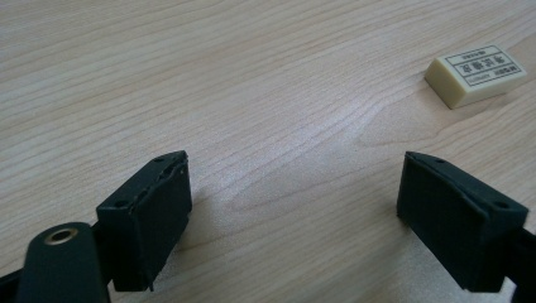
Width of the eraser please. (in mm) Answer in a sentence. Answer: I'd estimate 23 mm.
